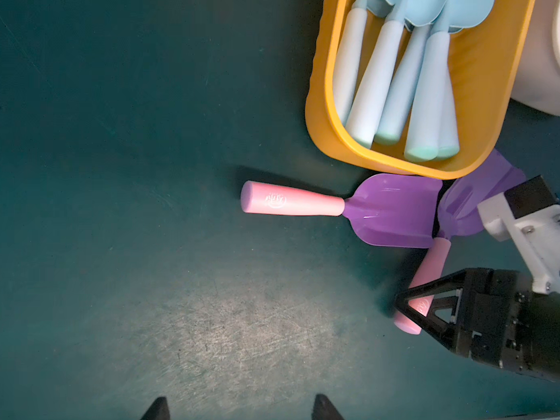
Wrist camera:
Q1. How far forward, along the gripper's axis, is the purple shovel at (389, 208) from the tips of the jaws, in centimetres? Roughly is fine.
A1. 20 centimetres.

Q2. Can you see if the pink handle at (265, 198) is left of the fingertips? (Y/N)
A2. N.

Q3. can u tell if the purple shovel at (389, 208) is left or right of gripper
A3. Right.

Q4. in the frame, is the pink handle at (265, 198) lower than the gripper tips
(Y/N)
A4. N.

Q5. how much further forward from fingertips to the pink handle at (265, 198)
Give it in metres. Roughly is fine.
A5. 0.16 metres.

